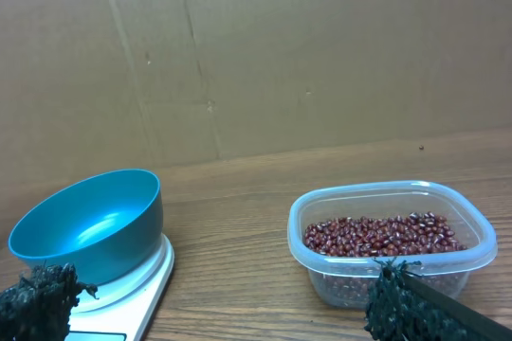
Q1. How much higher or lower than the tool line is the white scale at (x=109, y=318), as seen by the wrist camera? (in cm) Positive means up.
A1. -19

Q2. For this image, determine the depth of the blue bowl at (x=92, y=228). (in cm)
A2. 41

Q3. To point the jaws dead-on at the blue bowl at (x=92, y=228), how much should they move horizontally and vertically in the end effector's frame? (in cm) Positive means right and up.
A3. (-18, -17)

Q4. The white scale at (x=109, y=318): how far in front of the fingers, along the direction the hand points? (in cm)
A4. 14

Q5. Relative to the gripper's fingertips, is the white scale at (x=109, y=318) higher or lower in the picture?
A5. lower

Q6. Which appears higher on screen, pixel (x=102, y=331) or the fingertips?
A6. the fingertips

